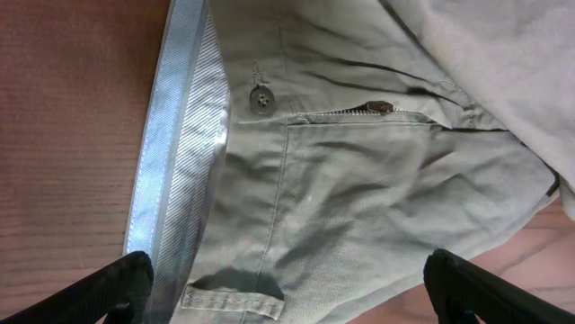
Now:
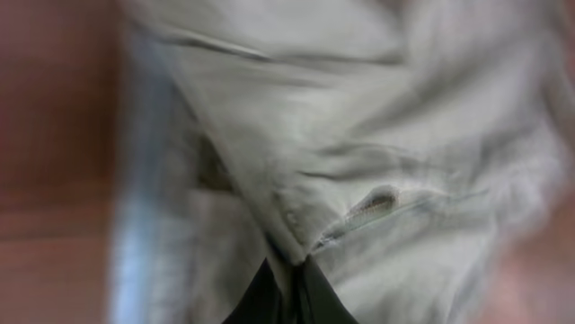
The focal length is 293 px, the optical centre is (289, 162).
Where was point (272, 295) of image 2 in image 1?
on the gripper
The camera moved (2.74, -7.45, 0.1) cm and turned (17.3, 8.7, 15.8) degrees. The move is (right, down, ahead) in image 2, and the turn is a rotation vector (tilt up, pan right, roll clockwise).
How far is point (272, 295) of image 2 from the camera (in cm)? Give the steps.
In image 1: it moves with the camera, so can't triangulate
Estimated depth ≈ 6.5 cm
